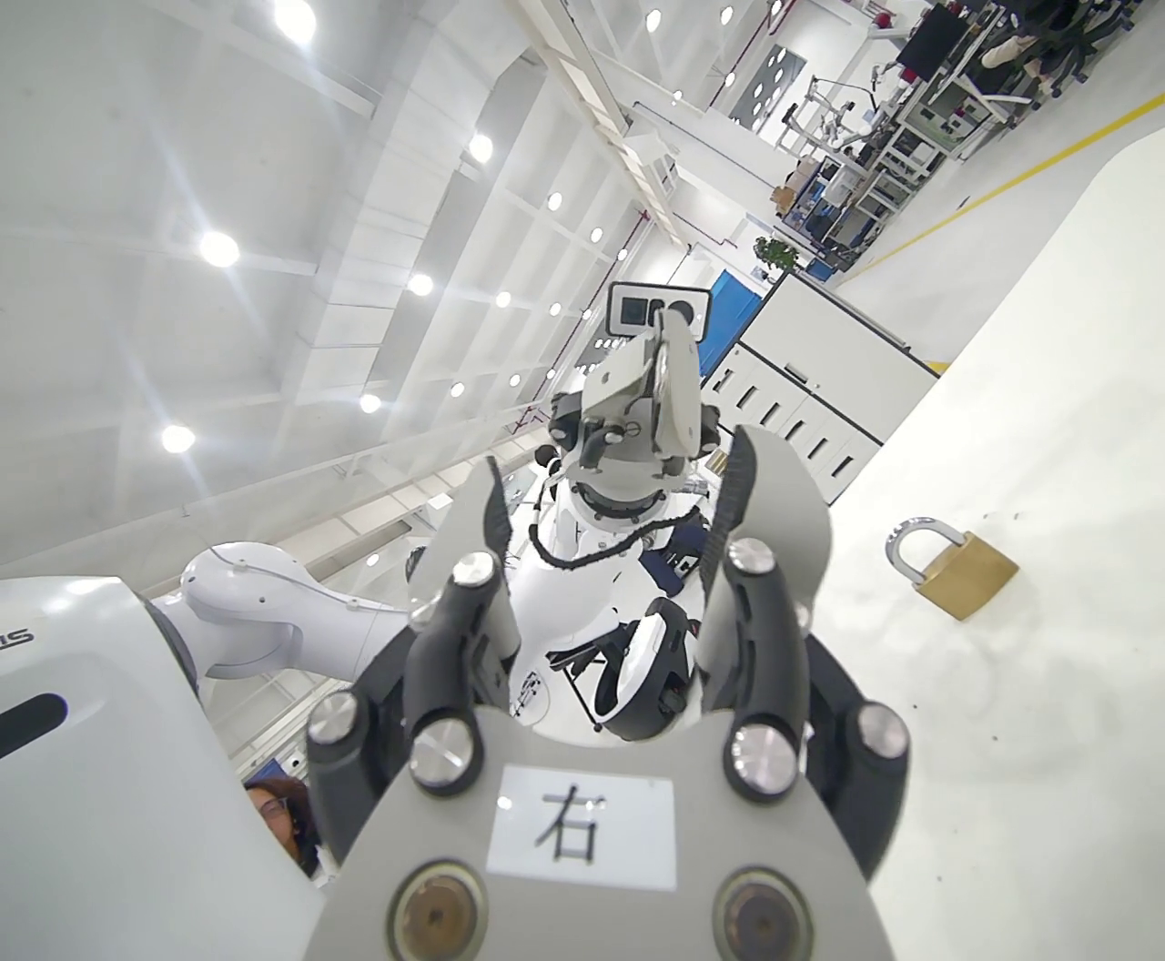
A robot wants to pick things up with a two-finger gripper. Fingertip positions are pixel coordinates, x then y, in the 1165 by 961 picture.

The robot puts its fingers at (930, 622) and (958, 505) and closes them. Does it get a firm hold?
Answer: Yes

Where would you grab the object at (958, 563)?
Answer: [[905, 619], [978, 506]]

